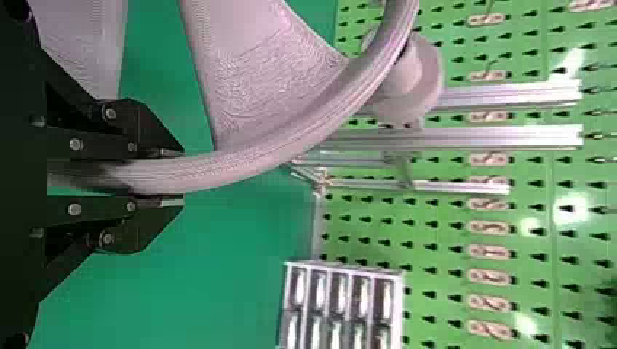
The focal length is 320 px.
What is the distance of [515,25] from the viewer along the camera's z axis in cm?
71.9

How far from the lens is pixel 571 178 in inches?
24.36

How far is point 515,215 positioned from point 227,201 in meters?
0.57

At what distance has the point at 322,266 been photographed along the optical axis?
0.61 metres

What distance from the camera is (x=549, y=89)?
28.7 centimetres

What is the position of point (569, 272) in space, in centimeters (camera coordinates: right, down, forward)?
(49.1, 18.0, 58.7)

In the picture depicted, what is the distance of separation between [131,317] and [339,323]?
14.18 inches

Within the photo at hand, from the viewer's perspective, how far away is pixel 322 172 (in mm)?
787

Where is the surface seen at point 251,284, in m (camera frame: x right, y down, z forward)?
(-0.098, 0.178, 0.523)

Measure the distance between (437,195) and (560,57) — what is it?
397 millimetres

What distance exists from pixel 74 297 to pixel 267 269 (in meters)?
0.33

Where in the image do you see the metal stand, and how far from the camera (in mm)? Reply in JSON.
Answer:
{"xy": [524, 135], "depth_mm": 298}

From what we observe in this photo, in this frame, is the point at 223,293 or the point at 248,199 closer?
the point at 223,293

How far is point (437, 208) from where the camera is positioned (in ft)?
2.28

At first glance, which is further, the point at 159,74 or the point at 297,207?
the point at 297,207

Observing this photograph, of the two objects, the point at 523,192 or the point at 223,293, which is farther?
the point at 523,192

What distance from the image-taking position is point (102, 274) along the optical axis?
11.38 inches

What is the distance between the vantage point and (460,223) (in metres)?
0.68
